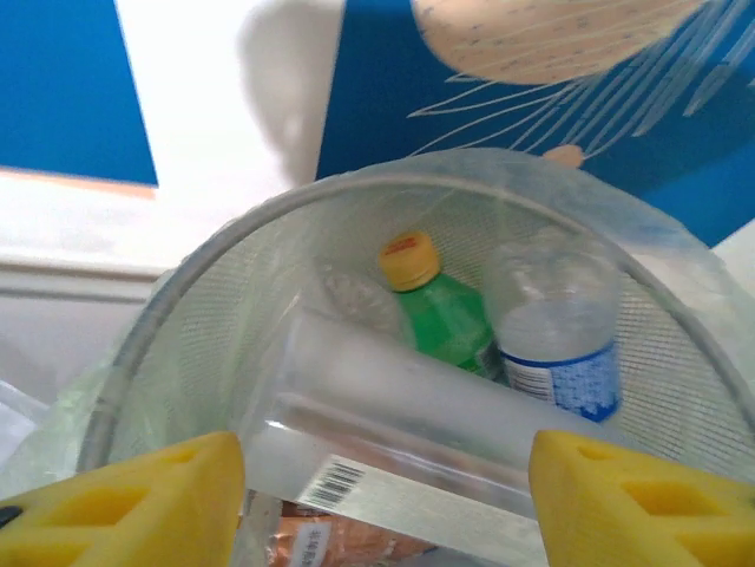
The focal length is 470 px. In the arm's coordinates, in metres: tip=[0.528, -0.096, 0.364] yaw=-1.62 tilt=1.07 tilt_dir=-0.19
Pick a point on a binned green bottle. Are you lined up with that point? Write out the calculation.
Binned green bottle: pixel (444, 307)
Where the gripper would land, going straight down: (319, 525)
Error right in the picture ~ 0.058 m
Error up in the picture ~ 0.104 m
Picture right, in the arm's axes = (cos(yaw), sin(yaw)) = (cos(-1.62), sin(-1.62)) = (-0.049, -0.999)
Picture up, in the arm's axes = (-sin(yaw), cos(yaw)) = (0.999, -0.049)
Move = error right * picture right + error up * picture up = 0.058 * (-0.049, -0.999) + 0.104 * (0.999, -0.049) = (0.101, -0.063) m
Target = tip + move = (0.528, -0.096) + (0.101, -0.063) = (0.629, -0.159) m
Distance to move = sqrt(0.101**2 + (-0.063)**2) = 0.119 m
Lined up (within 0.02 m)? 0.119 >= 0.02, so no
